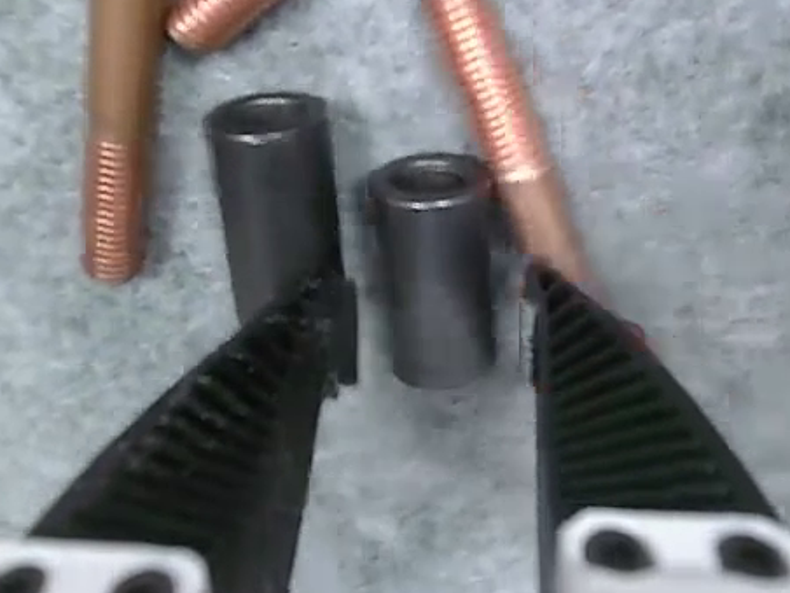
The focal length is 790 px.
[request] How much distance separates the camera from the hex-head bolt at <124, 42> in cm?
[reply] about 10.6 cm
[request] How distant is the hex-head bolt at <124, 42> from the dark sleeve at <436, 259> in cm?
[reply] about 5.2 cm
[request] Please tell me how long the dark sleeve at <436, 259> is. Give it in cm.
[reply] about 3.7 cm
